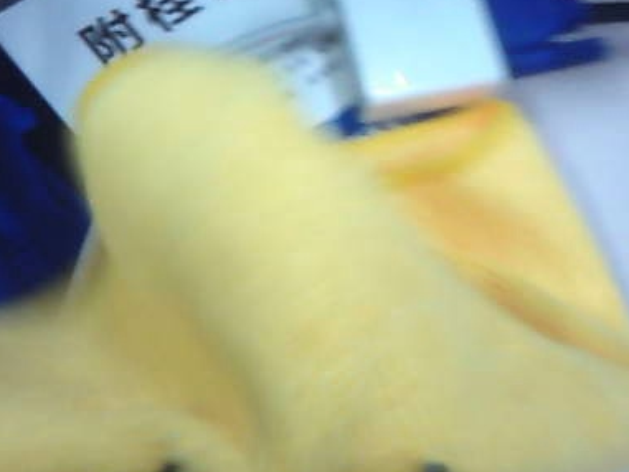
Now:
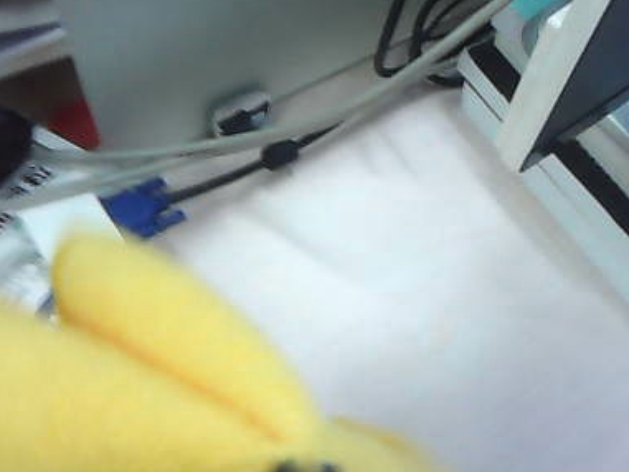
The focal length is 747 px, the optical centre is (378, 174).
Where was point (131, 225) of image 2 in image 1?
[511, 41]
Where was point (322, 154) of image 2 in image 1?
out of view
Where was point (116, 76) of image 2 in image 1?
out of view
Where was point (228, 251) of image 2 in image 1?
[626, 143]
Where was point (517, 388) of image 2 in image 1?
out of view
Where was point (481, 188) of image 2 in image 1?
out of view
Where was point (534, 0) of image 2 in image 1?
out of view
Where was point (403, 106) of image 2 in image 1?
out of view
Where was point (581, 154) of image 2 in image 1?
out of view
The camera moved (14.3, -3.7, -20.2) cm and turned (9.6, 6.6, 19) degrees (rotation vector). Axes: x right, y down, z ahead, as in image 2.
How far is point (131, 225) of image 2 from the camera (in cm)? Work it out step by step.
In image 1: (511, 41)
Lens distortion: small
With the camera's turn undone = (511, 41) rotated by (-9.6, -6.6, -19) degrees = (395, 145)
Shift in x = 395 - 131 = 264 px
Pixels from centre = 395 - 378 = 17 px
Depth = (focal length × move right - pixels from centre × move ahead) / shift = (747 × 14.3 - 17 × (-20.2)) / 264 = (10682.1 - (-343.4)) / 264 = 11025.5 / 264 = 41.8 cm
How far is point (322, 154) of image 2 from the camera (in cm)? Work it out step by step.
In image 1: out of view, so can't triangulate
Depth ≈ 49.9 cm
